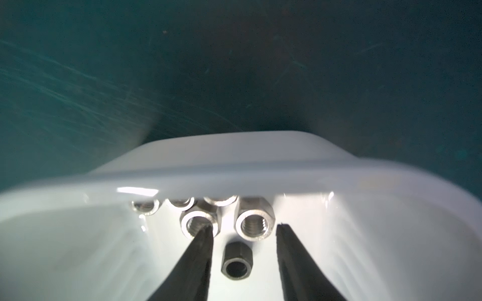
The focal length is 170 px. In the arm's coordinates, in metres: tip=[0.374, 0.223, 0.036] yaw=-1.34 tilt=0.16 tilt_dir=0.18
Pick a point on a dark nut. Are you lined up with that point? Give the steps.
Dark nut: pixel (237, 262)
Where the gripper would land: (240, 231)
Offset right in the picture ~ -0.001 m
Offset up in the picture ~ -0.027 m
Picture right, in the arm's axes = (cos(yaw), sin(yaw)) = (cos(-1.34), sin(-1.34)) = (0.229, -0.973)
Picture up, in the arm's axes = (-sin(yaw), cos(yaw)) = (0.973, 0.229)
Move = offset right * picture right + offset up * picture up = -0.001 * (0.229, -0.973) + (-0.027) * (0.973, 0.229) = (-0.026, -0.005) m
Target = tip + move = (0.374, 0.223) + (-0.026, -0.005) = (0.348, 0.218) m
Distance to move = sqrt((-0.026)**2 + (-0.005)**2) = 0.026 m
Lined up (within 0.02 m)? 0.026 >= 0.02, so no
